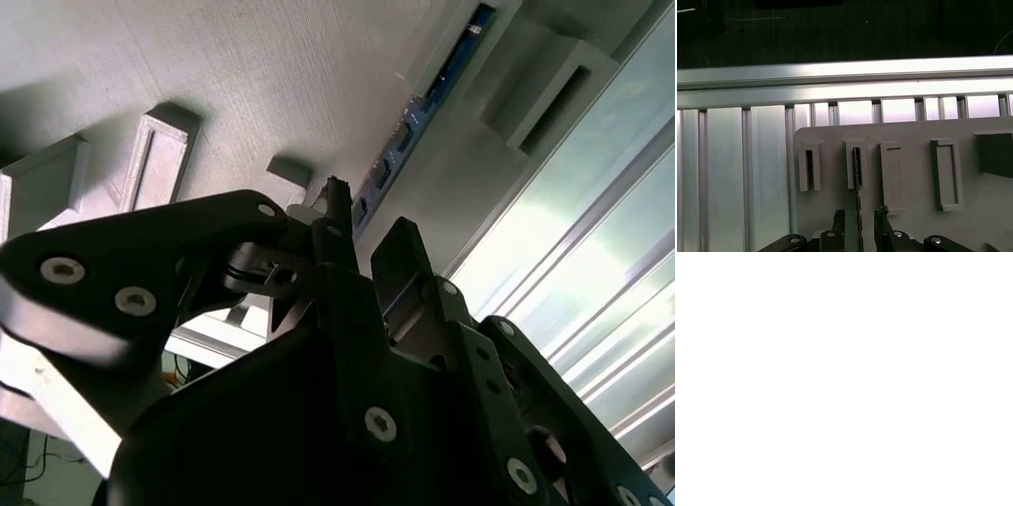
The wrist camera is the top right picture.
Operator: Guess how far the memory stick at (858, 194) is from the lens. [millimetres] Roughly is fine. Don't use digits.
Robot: one hundred sixty-three millimetres
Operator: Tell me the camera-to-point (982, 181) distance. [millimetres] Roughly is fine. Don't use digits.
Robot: one hundred eighty-two millimetres
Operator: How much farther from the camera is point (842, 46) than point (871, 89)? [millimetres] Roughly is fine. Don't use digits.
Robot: eight hundred twenty-five millimetres
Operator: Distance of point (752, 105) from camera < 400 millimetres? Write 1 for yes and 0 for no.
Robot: 1
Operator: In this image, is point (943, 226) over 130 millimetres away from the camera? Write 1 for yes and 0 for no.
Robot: 1
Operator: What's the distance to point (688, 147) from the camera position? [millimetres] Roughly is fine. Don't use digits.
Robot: one hundred eighty-three millimetres
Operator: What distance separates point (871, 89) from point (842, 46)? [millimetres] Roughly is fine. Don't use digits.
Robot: nine hundred three millimetres
